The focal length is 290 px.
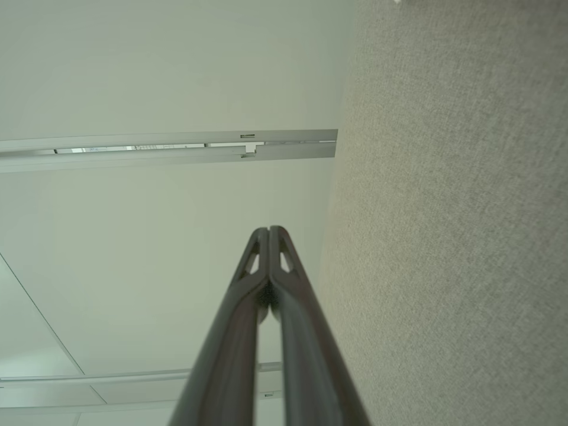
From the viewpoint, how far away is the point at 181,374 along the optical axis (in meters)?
1.20

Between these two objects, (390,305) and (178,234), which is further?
(178,234)

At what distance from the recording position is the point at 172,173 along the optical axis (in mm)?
720

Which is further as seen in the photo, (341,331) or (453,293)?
(341,331)

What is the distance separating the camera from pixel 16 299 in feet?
2.80

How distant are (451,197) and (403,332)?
0.12 metres

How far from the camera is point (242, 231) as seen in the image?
2.789 feet

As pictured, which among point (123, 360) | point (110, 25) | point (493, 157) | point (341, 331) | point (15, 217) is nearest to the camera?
point (493, 157)

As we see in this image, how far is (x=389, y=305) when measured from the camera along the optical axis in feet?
0.85

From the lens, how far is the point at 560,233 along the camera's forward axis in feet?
0.41

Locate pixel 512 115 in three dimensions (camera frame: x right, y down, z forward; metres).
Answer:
(0.106, -0.045, 0.140)

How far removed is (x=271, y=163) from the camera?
29.40 inches

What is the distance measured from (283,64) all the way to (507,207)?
0.59 metres

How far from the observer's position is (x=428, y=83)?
197 millimetres

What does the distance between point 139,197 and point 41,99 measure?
0.30 m

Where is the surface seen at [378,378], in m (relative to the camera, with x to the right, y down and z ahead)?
(0.090, 0.159, 0.285)

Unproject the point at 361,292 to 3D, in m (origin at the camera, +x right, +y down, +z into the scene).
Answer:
(0.082, 0.085, 0.318)

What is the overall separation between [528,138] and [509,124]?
0.039ft

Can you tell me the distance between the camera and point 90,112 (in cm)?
61.6

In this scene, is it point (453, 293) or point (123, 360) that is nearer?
point (453, 293)

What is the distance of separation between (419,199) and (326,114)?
0.54 meters

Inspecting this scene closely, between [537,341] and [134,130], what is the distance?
0.74m

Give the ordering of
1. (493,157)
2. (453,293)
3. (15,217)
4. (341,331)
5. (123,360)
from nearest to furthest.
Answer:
(493,157)
(453,293)
(341,331)
(15,217)
(123,360)
